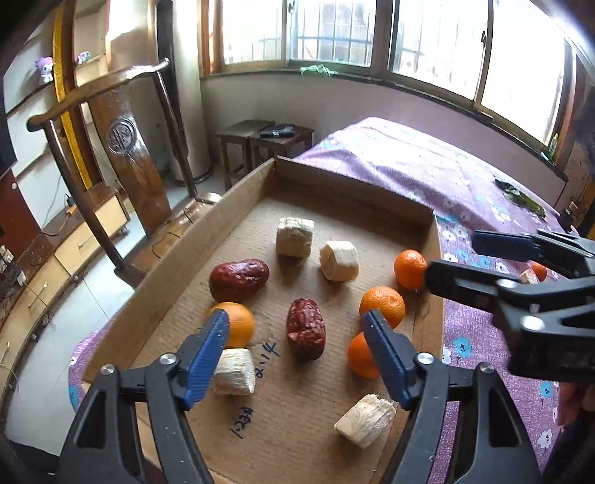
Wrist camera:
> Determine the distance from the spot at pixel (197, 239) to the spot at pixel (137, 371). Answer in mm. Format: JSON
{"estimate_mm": 132}
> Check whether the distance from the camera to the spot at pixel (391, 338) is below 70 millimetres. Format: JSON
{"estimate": false}
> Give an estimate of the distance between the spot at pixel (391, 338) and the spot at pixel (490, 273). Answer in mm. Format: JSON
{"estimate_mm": 54}
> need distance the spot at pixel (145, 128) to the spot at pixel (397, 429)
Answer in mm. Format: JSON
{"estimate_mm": 2086}
